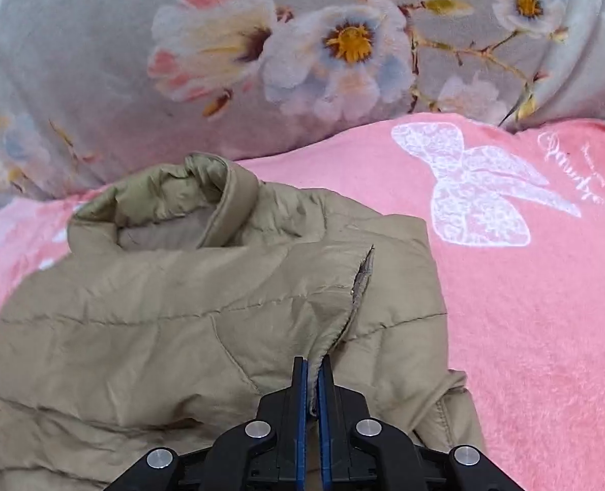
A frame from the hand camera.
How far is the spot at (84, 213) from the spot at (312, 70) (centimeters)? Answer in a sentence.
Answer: From the spot at (84, 213) to the spot at (312, 70) it is 34.4cm.
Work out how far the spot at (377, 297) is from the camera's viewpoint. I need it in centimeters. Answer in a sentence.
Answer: From where the picture was taken, the spot at (377, 297) is about 18.0cm away.
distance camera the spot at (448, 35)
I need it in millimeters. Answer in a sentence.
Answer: The camera is separated from the spot at (448, 35) by 350mm.
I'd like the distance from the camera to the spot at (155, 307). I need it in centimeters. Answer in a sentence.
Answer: From the viewpoint of this photo, the spot at (155, 307) is 17.6cm away.
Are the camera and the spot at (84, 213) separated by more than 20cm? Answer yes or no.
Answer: yes
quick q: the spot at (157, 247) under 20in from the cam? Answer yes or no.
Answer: yes
